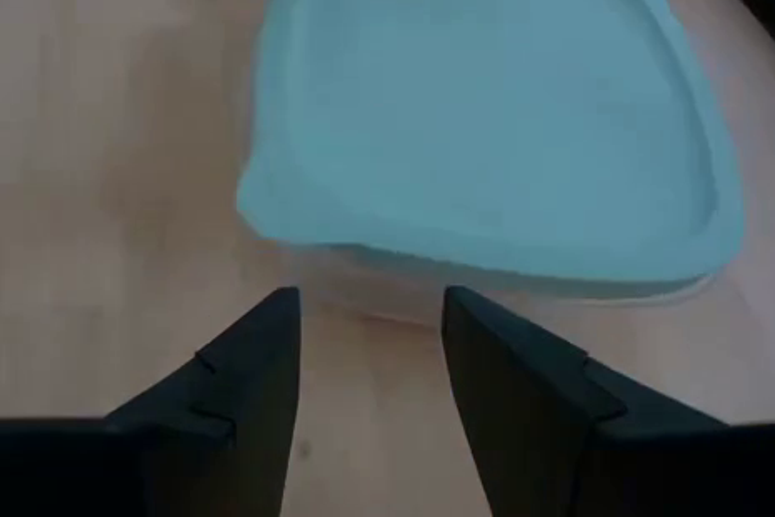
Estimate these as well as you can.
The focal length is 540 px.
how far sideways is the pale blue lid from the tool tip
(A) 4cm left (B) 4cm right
(B)
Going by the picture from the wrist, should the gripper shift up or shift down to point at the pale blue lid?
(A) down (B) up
(B)
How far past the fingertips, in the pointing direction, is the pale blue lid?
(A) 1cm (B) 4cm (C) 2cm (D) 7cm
(D)
